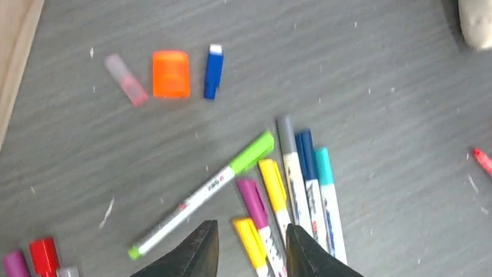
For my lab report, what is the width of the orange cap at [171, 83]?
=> 1.1 inches
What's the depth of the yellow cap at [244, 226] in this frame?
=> 10.8 inches
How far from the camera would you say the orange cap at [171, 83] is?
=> 10.4 inches
